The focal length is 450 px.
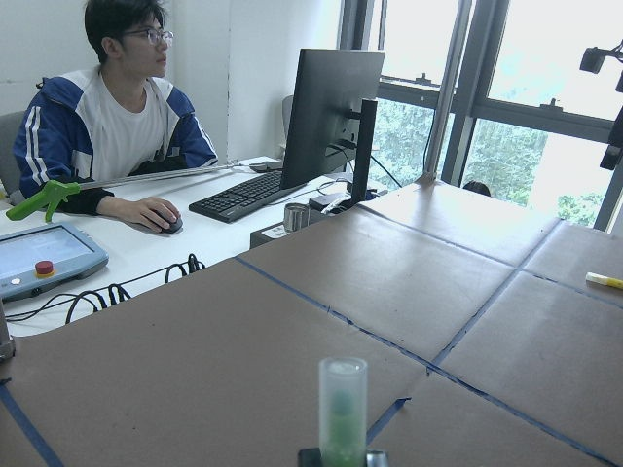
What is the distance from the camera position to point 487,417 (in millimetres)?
533

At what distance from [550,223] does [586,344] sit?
545 millimetres

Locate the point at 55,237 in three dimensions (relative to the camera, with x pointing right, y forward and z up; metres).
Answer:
(-0.550, 0.972, -0.004)

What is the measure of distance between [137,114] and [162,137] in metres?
0.118

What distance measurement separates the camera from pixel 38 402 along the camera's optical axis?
0.488 m

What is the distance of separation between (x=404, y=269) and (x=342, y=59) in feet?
1.874

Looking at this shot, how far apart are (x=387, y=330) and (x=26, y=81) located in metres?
2.250

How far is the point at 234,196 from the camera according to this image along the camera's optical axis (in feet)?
4.365

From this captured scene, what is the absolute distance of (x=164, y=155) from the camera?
150.3cm

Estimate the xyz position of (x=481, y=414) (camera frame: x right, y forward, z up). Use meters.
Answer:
(0.201, 0.537, -0.213)

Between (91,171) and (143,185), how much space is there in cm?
14.9

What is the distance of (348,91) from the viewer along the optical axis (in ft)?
3.954

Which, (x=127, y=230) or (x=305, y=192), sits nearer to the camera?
(x=127, y=230)

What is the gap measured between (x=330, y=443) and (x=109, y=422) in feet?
1.208

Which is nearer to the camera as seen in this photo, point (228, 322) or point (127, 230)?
point (228, 322)

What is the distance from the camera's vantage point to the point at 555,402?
0.568 metres

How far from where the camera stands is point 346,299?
0.738 m

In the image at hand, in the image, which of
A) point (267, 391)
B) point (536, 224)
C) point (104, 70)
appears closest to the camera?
point (267, 391)

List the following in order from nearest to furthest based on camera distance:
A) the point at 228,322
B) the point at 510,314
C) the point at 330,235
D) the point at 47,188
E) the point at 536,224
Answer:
the point at 228,322 → the point at 510,314 → the point at 330,235 → the point at 47,188 → the point at 536,224

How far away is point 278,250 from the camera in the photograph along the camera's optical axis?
87.1 centimetres

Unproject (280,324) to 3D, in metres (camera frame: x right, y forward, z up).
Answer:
(-0.045, 0.658, -0.129)

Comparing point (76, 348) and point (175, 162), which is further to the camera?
point (175, 162)

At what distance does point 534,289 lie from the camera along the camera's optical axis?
832 millimetres
